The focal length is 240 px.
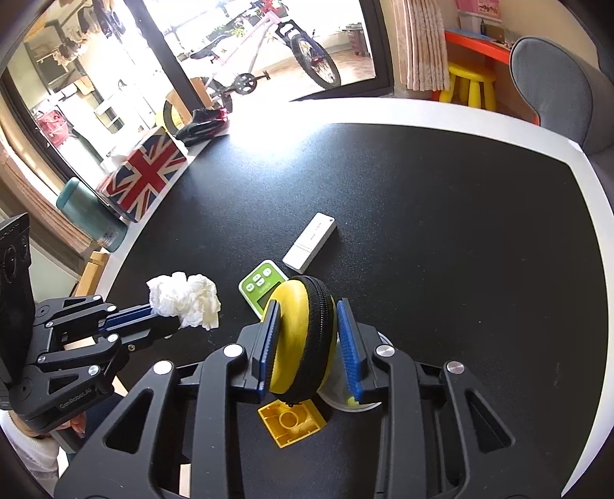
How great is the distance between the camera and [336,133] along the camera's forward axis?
11.80 inches

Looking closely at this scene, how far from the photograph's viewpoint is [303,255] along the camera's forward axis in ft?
0.65

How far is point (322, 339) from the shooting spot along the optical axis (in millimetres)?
107

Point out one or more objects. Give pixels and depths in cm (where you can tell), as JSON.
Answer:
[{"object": "tissue", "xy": [186, 299], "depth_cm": 12.9}, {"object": "Union Jack box", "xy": [144, 177], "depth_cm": 34.0}, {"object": "teal bottle", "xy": [90, 215]}, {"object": "toy brick", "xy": [292, 420], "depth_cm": 12.1}, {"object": "USB stick", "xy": [311, 240], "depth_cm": 20.3}, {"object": "yellow zip case", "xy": [294, 334], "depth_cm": 11.0}]

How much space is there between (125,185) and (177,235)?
16.7 cm

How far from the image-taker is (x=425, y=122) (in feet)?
0.87

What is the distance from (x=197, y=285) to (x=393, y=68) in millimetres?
1490

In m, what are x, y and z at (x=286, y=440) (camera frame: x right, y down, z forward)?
(-0.013, 0.122, 0.114)

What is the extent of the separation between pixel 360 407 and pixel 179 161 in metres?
0.48

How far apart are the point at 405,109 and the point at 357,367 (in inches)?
14.30

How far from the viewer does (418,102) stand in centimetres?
29.9

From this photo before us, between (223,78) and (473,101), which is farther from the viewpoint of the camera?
(223,78)

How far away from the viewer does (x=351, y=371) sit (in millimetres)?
76

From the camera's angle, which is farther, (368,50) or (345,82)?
(368,50)

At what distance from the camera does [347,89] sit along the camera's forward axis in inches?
45.01

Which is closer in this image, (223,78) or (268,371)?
(268,371)

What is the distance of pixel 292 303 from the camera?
0.390 feet

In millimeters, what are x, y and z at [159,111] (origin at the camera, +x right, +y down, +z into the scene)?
(-1830, -1707, 2137)
